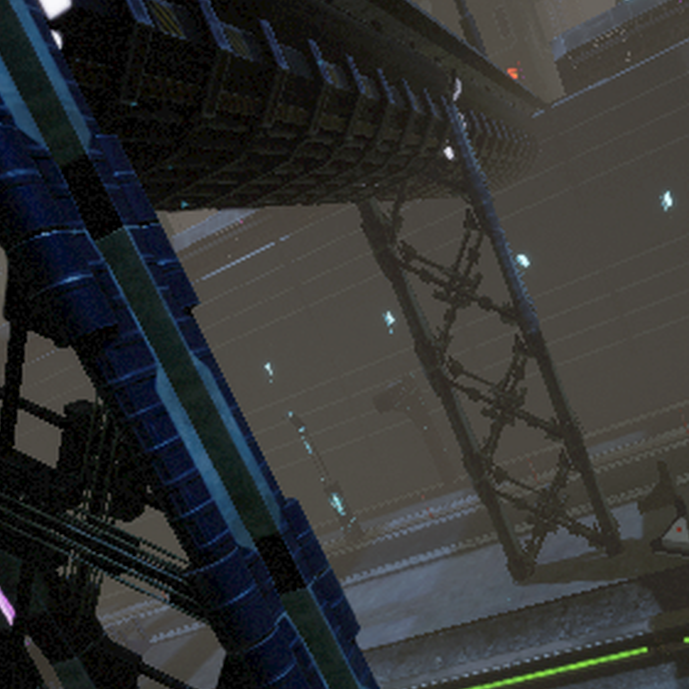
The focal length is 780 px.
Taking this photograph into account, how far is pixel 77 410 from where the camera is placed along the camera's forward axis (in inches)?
273

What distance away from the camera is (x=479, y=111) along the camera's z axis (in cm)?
2145

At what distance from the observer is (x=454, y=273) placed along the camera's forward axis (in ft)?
61.1

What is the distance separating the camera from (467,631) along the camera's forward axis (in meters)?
18.4

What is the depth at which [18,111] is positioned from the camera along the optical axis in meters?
5.75

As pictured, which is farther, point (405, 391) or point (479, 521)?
point (405, 391)

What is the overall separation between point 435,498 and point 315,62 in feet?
75.7

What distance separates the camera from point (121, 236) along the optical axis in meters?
6.23

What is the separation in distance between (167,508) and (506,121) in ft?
71.2

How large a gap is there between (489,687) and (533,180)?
780 inches

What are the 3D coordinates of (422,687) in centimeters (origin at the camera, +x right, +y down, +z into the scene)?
(180, 797, 1700)

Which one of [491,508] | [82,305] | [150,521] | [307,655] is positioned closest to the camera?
[82,305]

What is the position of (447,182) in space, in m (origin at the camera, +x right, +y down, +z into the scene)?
(2.43, -3.42, 18.36)

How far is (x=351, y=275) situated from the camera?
33.6 m

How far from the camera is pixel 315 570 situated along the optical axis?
6.40 m

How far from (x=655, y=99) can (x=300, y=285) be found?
15392mm

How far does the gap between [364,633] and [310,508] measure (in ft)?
52.5

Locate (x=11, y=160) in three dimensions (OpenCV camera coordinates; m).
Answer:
(-1.95, -1.02, 5.45)

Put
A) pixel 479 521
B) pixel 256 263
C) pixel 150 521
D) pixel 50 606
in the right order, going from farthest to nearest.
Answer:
pixel 150 521, pixel 256 263, pixel 479 521, pixel 50 606

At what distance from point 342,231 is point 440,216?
408 centimetres

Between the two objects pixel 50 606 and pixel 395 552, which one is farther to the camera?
pixel 395 552

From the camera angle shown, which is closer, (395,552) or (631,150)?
(395,552)

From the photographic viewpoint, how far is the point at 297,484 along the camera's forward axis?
36647mm
